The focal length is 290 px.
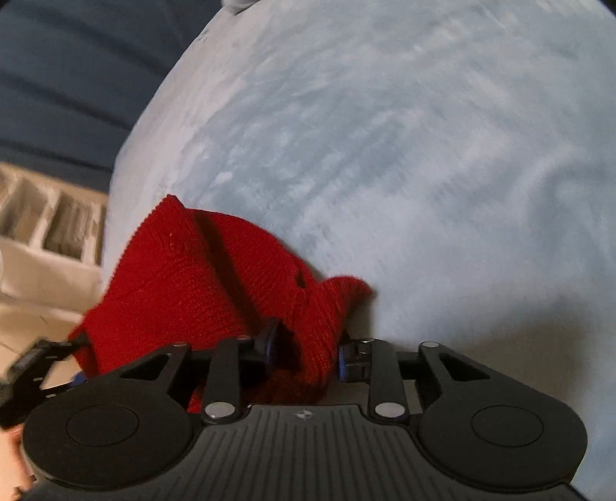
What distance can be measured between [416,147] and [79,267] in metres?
1.094

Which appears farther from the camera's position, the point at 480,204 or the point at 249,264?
the point at 249,264

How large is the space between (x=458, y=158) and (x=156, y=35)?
127.3cm

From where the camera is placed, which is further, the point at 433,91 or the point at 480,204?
the point at 433,91

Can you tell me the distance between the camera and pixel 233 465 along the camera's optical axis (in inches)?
1.61

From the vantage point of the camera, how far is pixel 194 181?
1.110 ft

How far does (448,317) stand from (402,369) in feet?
0.141

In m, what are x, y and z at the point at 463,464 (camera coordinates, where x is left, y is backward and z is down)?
(-0.029, -0.037, 0.037)

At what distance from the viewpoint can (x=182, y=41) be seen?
861 millimetres

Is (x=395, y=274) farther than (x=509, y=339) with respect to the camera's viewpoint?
Yes

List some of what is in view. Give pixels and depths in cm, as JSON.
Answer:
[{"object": "white slotted crate", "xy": [58, 224], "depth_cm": 86.0}]

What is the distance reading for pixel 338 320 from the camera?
12.1cm

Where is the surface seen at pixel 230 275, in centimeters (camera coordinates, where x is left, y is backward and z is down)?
(4.4, -16.5, 0.9)

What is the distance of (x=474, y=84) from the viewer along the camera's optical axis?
0.418ft

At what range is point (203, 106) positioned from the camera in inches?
16.57

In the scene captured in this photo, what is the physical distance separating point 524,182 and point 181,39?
1.299 m

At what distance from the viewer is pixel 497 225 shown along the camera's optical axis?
4.28 inches

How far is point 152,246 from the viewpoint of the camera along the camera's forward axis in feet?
0.590
